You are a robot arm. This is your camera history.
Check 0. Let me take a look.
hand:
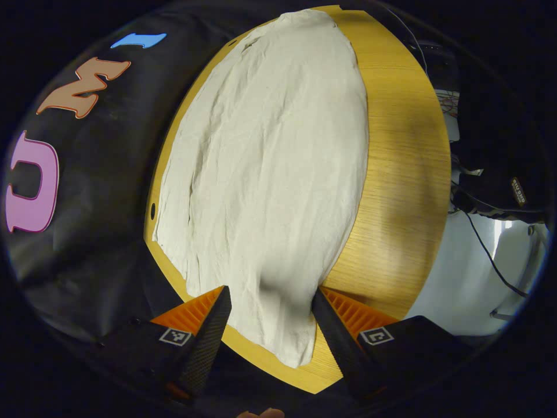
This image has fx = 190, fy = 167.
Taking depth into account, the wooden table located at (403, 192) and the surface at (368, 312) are 9.0 centimeters apart.
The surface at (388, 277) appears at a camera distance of 10.2 centimeters.
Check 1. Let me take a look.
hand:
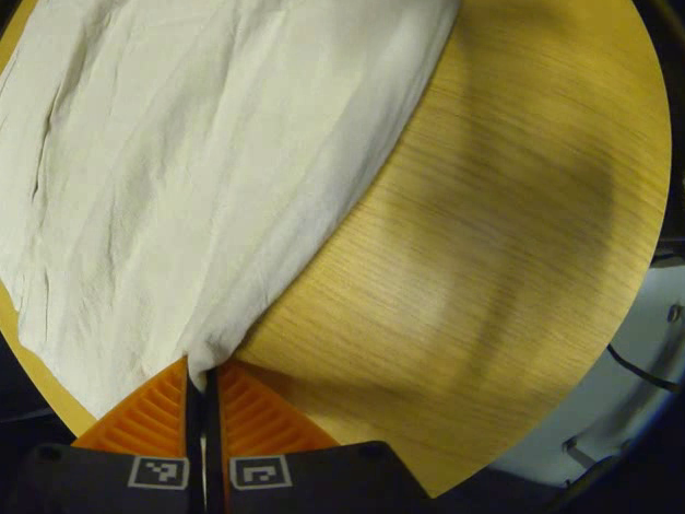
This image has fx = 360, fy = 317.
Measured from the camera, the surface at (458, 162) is 10.9 centimeters away.
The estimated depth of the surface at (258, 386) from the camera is 11.7 centimeters.
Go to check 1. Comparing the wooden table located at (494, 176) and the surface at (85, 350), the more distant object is the surface at (85, 350).
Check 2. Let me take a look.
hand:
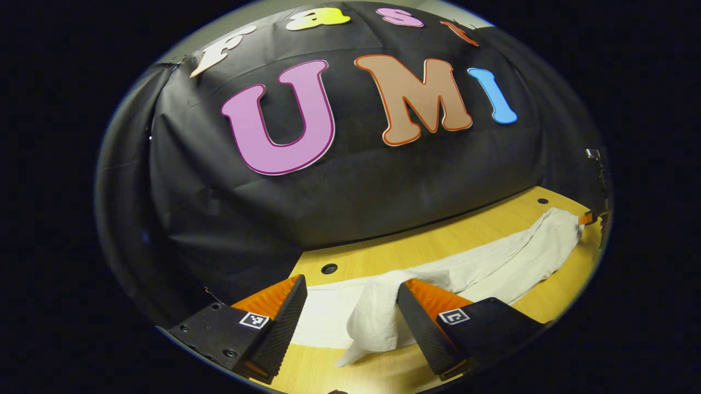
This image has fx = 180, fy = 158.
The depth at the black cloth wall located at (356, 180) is 43.3 centimeters.
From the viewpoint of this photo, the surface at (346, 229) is 49.8 centimeters away.
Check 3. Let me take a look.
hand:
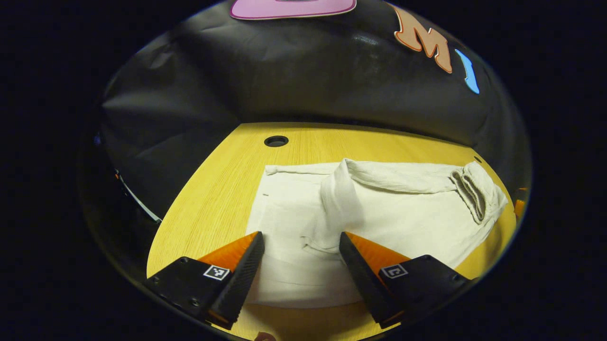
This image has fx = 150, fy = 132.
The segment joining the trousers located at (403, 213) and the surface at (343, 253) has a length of 10.0 centimeters.
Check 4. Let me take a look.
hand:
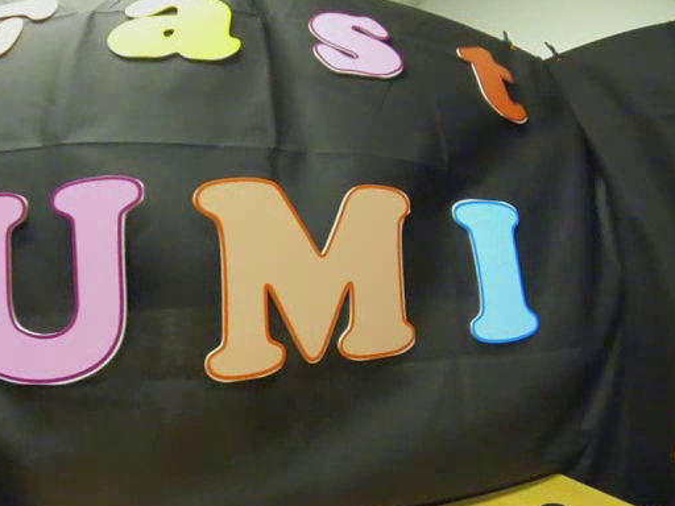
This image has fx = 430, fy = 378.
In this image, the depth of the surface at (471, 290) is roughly 69.6 centimeters.
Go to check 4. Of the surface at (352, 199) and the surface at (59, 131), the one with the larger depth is the surface at (352, 199).
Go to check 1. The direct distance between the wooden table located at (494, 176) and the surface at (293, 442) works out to 10.7 centimeters.
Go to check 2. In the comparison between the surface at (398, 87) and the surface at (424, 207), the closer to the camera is the surface at (398, 87).
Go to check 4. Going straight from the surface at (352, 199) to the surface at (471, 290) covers 26.4 centimeters.
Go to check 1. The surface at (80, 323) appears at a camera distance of 15.7 centimeters.
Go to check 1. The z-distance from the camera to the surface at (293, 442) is 8.7 centimeters.
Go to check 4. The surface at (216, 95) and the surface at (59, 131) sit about 22.5 centimeters from each other.
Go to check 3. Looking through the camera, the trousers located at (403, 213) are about 15.5 centimeters away.
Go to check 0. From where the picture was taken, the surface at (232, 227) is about 19.8 centimeters away.
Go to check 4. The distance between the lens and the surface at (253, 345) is 53.4 centimeters.
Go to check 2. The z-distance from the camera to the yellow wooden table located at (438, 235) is 46.6 centimeters.
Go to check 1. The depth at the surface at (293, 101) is 11.6 centimeters.
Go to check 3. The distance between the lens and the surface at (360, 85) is 27.4 centimeters.
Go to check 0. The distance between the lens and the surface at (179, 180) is 31.7 centimeters.
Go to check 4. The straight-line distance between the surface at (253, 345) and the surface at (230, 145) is 31.5 centimeters.
